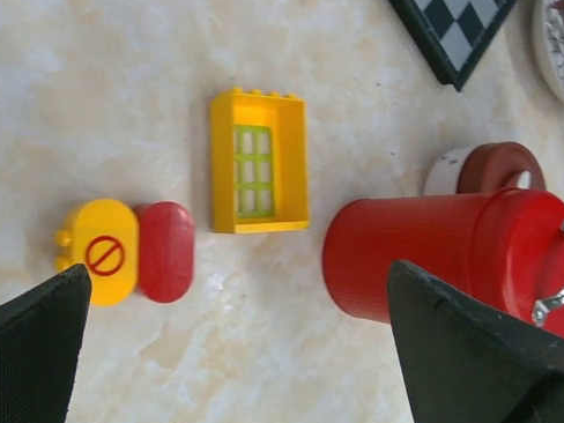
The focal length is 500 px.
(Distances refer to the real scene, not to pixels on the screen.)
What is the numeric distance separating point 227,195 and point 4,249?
0.480 ft

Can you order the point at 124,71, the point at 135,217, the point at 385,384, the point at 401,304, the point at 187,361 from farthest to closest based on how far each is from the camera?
the point at 385,384, the point at 187,361, the point at 124,71, the point at 135,217, the point at 401,304

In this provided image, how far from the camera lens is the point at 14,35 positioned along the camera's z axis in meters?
0.285

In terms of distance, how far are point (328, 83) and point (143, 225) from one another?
216mm

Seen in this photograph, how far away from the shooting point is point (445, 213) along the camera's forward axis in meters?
0.345

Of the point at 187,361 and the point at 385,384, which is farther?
the point at 385,384

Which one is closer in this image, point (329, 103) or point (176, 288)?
point (176, 288)

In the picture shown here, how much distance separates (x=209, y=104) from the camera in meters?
0.363

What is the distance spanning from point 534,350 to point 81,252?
0.807 ft

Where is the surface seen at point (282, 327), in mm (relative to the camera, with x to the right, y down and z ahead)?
(0, 92, 398)

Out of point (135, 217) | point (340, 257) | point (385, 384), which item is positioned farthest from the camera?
point (385, 384)

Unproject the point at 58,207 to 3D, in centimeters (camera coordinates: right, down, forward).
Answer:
(-13.8, -0.2, 29.8)

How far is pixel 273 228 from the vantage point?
356 millimetres

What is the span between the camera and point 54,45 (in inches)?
11.75

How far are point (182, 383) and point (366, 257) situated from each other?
164 millimetres

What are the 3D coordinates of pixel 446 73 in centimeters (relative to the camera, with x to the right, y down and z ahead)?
(16.0, -13.5, 50.2)

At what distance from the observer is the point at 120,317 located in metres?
0.321

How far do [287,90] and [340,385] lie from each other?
0.830 ft

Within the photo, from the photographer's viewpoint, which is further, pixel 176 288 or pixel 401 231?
pixel 401 231

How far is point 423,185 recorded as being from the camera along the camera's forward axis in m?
0.504

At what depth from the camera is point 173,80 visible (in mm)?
346

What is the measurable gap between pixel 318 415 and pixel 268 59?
294 mm

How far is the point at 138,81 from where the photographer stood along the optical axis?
0.331 m
